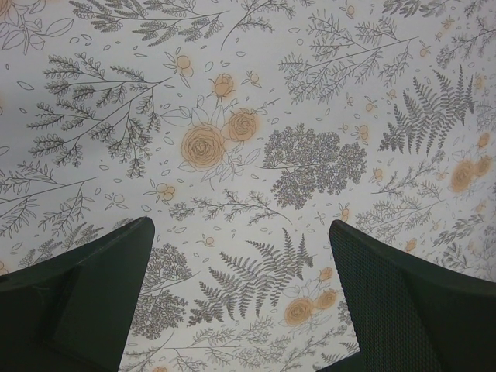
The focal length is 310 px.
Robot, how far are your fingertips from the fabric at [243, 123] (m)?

0.152

